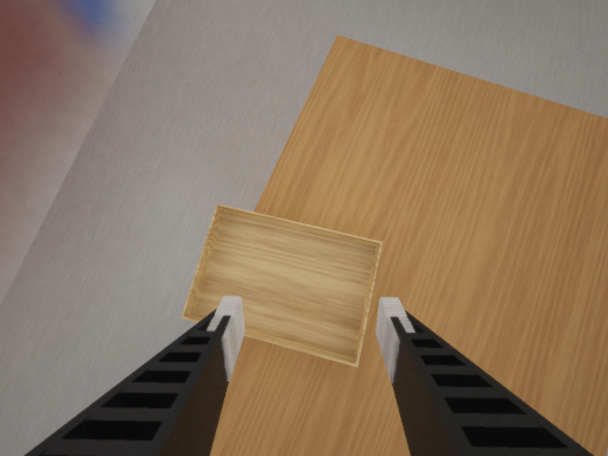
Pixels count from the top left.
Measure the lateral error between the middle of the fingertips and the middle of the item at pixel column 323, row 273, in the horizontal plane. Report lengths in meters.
0.031m
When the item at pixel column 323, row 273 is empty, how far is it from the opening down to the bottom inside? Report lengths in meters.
0.018m
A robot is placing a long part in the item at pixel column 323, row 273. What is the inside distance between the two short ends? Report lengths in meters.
0.138m
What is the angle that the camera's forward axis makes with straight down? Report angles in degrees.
12°
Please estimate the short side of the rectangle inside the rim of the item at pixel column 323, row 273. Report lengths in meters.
0.093m
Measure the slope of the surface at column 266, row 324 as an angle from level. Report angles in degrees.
0°
